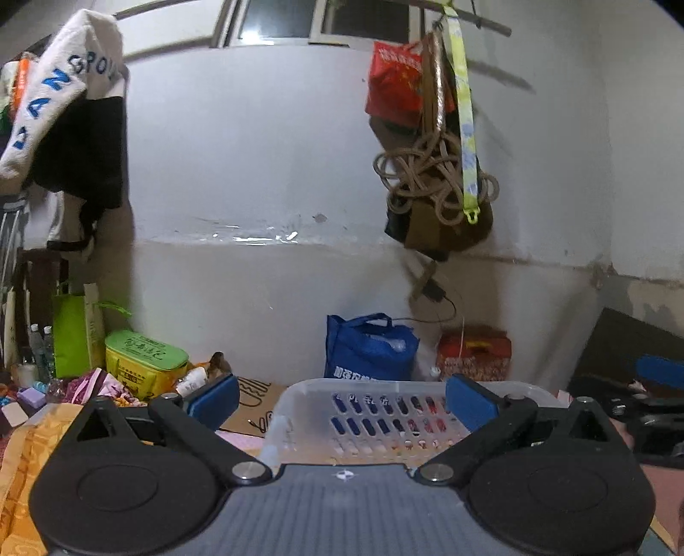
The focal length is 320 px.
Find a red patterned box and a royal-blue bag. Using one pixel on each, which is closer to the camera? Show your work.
Red patterned box: pixel (472, 352), depth ≈ 96.1 cm
Royal-blue bag: pixel (369, 349), depth ≈ 83.4 cm
Comparison: 83.4 < 96.1
Closer: royal-blue bag
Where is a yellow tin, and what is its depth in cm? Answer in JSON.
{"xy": [142, 362], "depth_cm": 78.7}
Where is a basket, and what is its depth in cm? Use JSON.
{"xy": [410, 387], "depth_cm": 31.0}
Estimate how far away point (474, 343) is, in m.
0.96
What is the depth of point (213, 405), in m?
0.11
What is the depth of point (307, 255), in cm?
91.3
